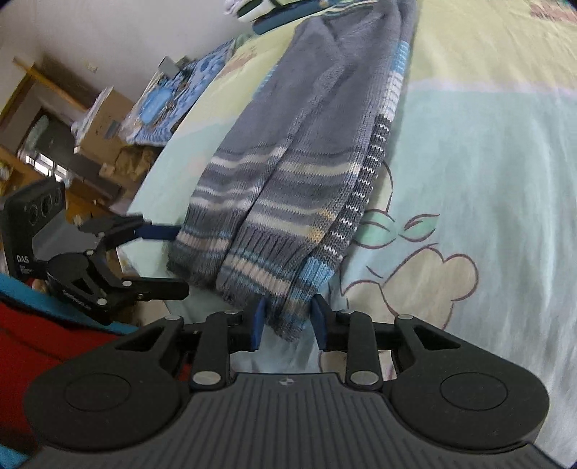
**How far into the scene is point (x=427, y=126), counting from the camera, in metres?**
I'd estimate 0.177 m.

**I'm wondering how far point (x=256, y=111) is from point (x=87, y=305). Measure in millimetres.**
It comes to 262 mm.

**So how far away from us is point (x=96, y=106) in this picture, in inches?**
It's about 41.0 in away.

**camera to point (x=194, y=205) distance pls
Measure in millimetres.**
The depth is 265 mm.

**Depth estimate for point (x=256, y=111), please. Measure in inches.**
I'd estimate 11.4 in.

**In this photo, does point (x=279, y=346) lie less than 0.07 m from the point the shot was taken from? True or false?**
False

